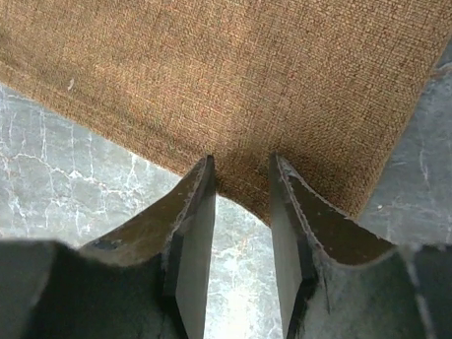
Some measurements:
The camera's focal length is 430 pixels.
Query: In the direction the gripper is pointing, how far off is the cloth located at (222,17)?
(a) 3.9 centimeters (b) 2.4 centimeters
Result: (a)
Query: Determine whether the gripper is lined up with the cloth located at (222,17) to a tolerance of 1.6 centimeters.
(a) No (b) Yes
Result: (a)
